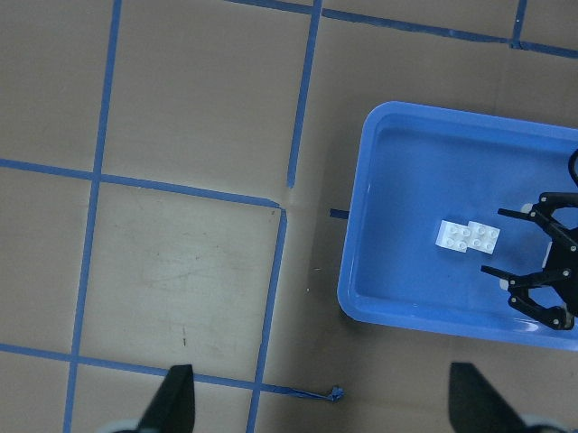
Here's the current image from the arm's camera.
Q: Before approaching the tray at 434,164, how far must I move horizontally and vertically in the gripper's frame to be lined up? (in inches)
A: Shift 6.5 inches to the right and 3.4 inches up.
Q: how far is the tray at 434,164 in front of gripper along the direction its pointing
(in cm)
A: 37.0 centimeters.
